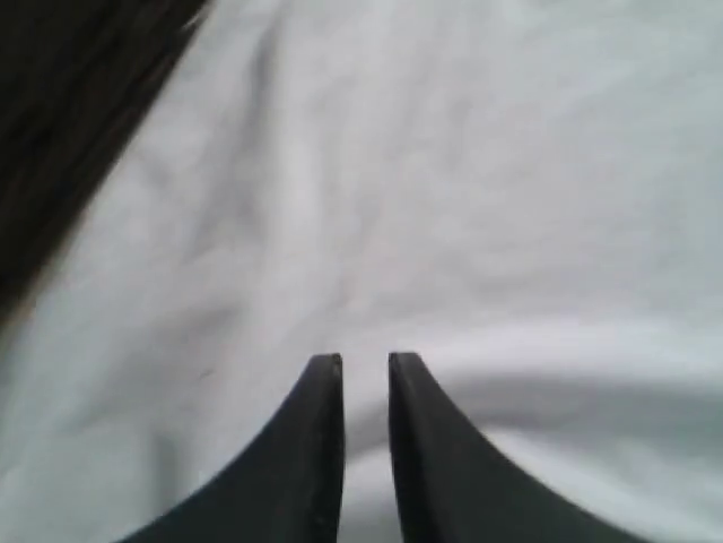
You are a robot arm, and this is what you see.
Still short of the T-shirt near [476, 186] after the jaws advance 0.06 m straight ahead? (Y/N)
Y
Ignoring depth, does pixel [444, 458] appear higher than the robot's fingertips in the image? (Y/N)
N
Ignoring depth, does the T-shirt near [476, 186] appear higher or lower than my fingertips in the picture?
higher
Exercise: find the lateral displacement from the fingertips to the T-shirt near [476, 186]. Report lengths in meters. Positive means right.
0.047
